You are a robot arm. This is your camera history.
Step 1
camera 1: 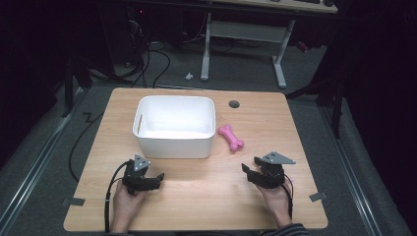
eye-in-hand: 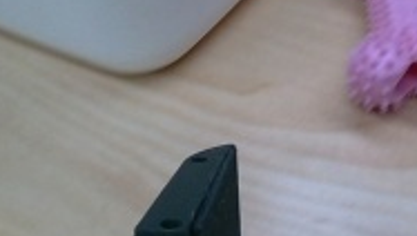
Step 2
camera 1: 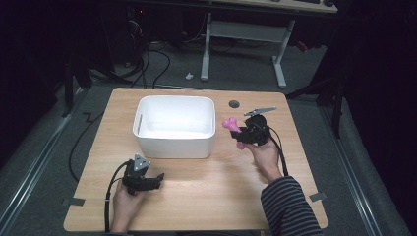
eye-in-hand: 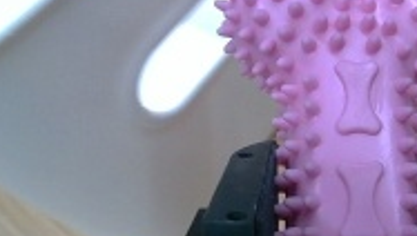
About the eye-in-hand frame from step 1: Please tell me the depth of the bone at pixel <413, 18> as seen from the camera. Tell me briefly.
Approximately 20 centimetres.
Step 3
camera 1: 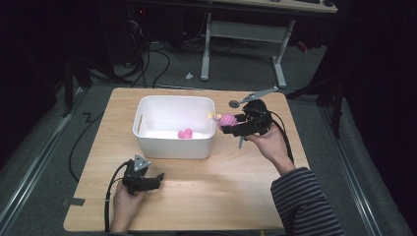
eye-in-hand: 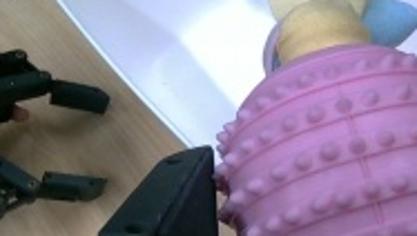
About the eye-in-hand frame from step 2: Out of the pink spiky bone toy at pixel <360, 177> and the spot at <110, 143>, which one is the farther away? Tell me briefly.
Looks like the spot at <110, 143>.
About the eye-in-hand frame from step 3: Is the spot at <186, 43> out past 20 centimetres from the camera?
yep
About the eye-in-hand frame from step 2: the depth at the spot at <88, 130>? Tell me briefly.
Looks like 14 centimetres.
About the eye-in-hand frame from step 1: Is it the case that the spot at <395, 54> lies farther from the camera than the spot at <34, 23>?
nope
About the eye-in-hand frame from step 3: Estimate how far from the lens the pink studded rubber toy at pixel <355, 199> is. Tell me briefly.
Maybe 7 centimetres.
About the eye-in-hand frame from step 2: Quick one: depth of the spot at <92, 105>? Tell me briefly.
Approximately 14 centimetres.
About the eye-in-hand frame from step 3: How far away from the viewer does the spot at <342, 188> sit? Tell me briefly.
Depth: 7 centimetres.
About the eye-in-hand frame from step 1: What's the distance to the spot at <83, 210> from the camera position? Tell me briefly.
That's 20 centimetres.
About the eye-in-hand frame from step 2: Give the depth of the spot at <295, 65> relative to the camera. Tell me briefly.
About 9 centimetres.
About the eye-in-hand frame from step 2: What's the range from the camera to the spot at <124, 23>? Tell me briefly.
The depth is 13 centimetres.
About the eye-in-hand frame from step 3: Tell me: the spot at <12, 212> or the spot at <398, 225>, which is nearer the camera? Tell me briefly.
It looks like the spot at <398, 225> is nearer.
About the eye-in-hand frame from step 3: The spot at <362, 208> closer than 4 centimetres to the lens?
nope
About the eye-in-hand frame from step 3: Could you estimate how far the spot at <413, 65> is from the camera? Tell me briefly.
Around 8 centimetres.
